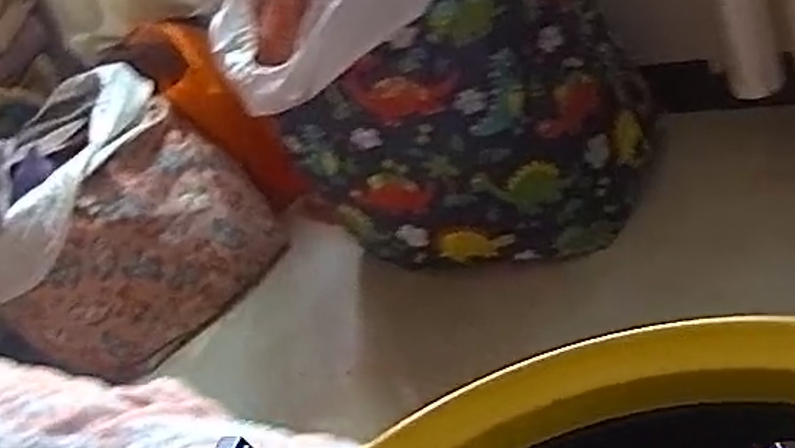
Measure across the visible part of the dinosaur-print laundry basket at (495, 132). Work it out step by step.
Actual size ≈ 49.8 cm
Edge pixels: (373, 253), (601, 14)
Apparent size = √((601 − 373)² + (253 − 14)²) = 330 px
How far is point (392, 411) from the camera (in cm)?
115.6
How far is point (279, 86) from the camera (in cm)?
110.2
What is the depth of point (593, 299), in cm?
120.1
